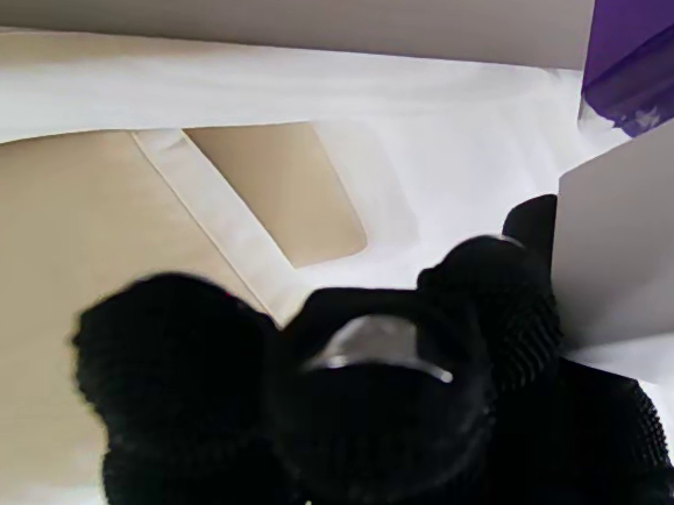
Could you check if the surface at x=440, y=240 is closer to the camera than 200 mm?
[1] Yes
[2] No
2

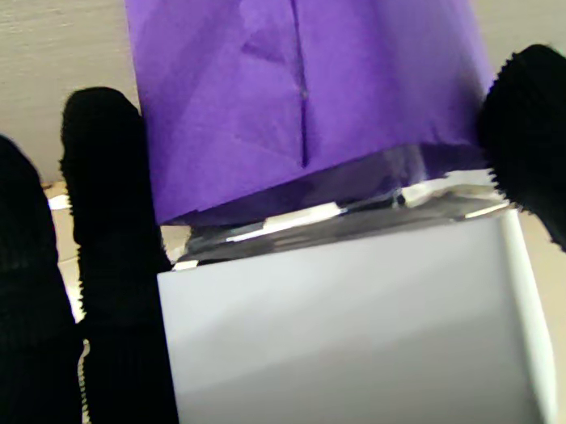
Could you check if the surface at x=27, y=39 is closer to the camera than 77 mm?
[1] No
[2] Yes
1

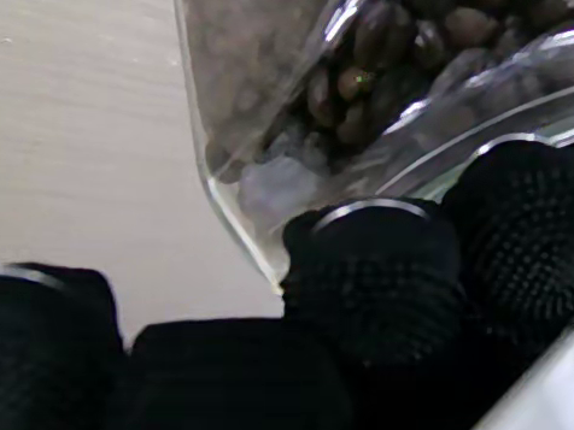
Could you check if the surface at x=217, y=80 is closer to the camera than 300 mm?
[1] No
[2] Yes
2

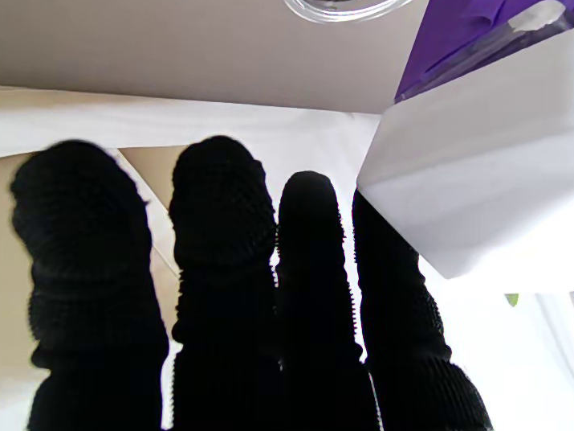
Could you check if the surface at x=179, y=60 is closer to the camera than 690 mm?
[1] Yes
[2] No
1

